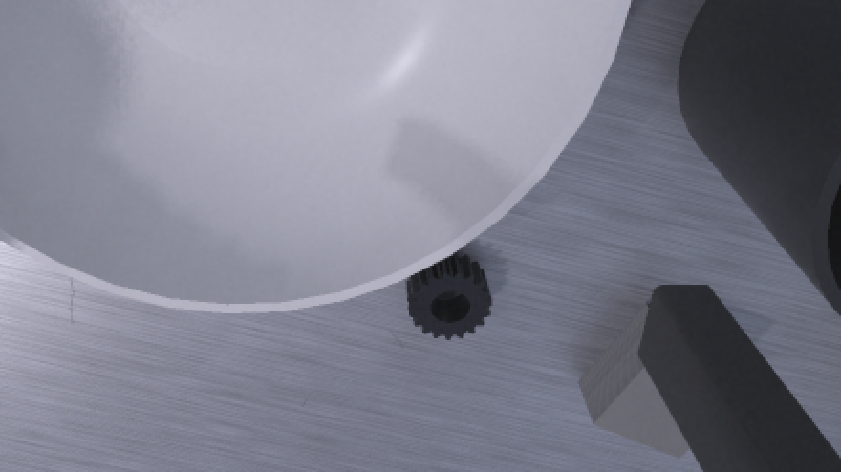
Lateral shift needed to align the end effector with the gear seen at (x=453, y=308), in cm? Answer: right: 5.2 cm
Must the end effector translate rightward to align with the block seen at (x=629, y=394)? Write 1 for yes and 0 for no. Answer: 1
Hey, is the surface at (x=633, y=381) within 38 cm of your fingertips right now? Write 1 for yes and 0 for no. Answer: 1
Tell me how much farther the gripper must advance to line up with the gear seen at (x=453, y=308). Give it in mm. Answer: about 118 mm
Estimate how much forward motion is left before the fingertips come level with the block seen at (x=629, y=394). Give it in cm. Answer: about 10.1 cm
